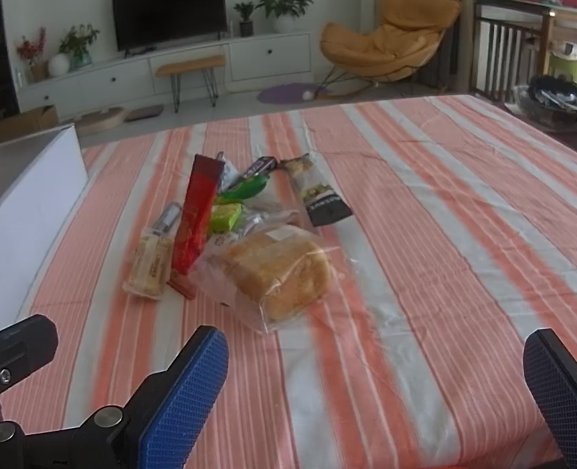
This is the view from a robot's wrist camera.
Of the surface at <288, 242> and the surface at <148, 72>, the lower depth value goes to the surface at <288, 242>.
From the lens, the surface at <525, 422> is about 0.233 meters away.
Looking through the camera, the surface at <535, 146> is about 0.588 meters away.
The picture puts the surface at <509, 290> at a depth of 0.333 meters.
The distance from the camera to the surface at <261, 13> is 2.746 meters.
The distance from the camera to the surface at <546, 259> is 0.358 meters.
